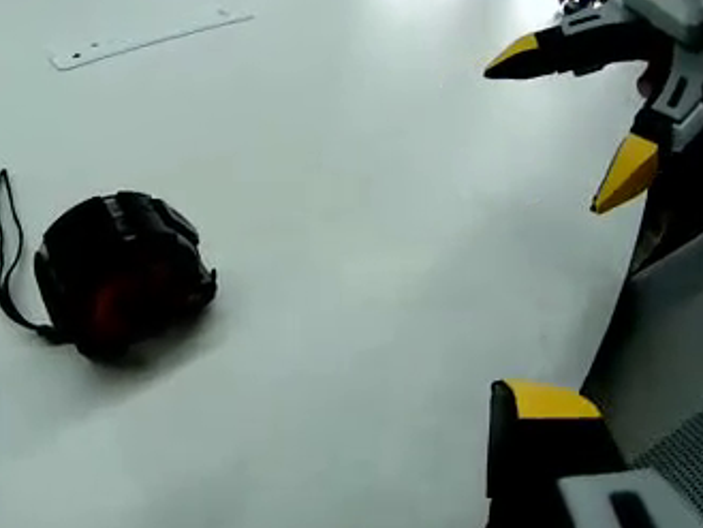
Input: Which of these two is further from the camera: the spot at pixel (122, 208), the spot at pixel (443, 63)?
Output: Measured from the camera, the farther of the spot at pixel (122, 208) and the spot at pixel (443, 63) is the spot at pixel (443, 63).
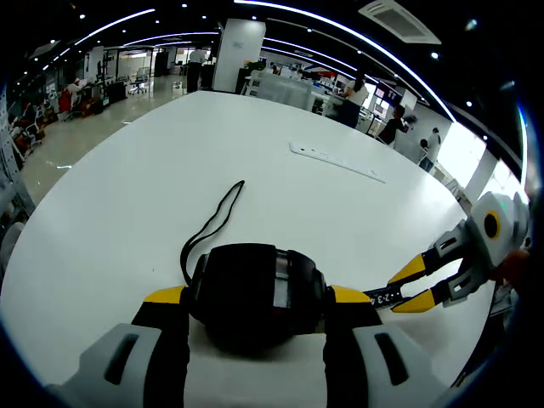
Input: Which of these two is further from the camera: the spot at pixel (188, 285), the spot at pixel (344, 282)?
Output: Measured from the camera, the farther of the spot at pixel (188, 285) and the spot at pixel (344, 282) is the spot at pixel (344, 282).
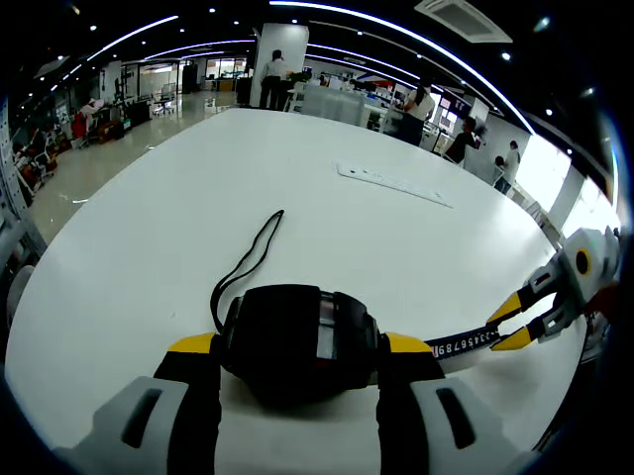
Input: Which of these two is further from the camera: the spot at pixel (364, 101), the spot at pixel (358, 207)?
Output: Measured from the camera, the farther of the spot at pixel (364, 101) and the spot at pixel (358, 207) is the spot at pixel (364, 101).
